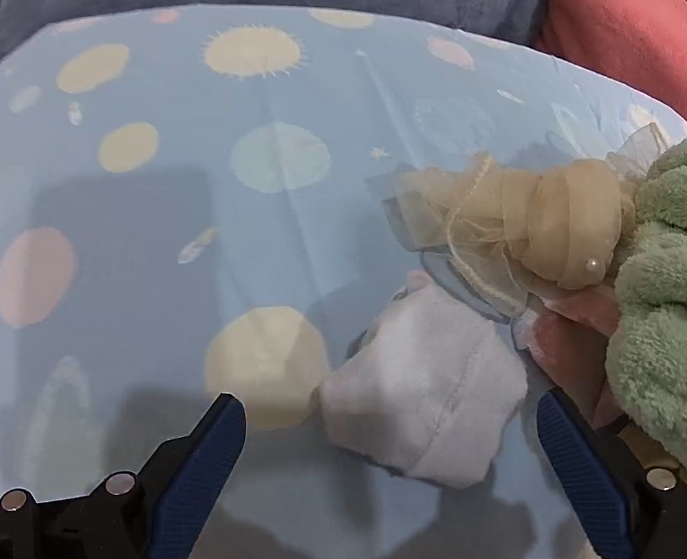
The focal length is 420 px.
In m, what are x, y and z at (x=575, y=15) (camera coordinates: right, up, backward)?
(0.316, 0.375, -0.444)

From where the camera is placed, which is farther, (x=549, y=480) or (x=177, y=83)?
(x=177, y=83)

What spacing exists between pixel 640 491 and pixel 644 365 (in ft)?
0.15

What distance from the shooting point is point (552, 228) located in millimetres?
144

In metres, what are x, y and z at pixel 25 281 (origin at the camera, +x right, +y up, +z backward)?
(-0.142, -0.001, -0.149)

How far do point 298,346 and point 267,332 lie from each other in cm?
1.3

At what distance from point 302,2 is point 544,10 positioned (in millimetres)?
401

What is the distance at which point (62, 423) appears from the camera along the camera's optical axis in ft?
0.42

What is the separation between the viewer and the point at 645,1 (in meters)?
0.40

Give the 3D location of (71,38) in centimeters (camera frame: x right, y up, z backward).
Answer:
(-20.9, 17.5, -23.0)

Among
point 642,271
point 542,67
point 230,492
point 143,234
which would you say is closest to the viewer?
point 642,271

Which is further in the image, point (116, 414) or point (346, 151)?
point (346, 151)

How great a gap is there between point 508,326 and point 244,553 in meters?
0.14

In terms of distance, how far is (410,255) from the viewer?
18.0 cm

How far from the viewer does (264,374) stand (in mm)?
149

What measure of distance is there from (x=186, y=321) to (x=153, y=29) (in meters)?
0.22

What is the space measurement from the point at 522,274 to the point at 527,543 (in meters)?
0.11

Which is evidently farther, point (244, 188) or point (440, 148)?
point (440, 148)

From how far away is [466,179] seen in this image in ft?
0.52

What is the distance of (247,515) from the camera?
0.12 meters

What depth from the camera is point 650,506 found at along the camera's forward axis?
5.8cm

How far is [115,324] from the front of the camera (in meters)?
0.15

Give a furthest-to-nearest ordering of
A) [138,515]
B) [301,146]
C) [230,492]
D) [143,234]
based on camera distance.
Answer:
[301,146], [143,234], [230,492], [138,515]
